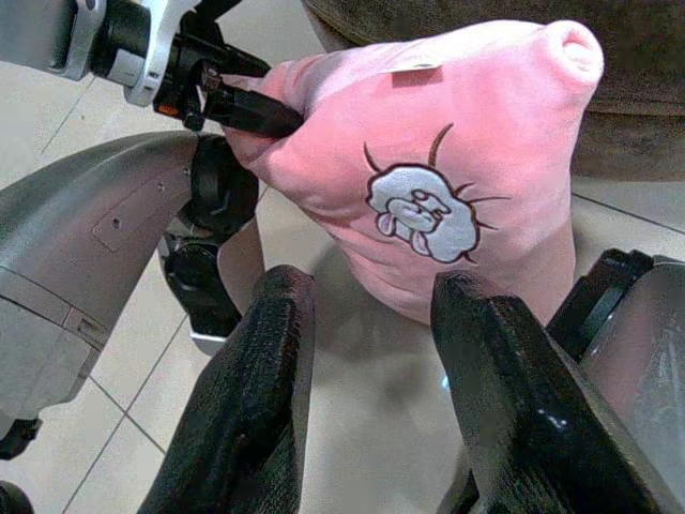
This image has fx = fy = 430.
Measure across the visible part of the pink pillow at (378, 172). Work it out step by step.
Physical size ~ 21.7 cm
Edge pixels: (256, 174), (568, 171)
Apparent size = sqrt((568 - 256)**2 + (174 - 171)**2) = 312 px
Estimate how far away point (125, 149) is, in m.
0.31
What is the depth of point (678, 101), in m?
0.34
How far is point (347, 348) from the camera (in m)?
0.59
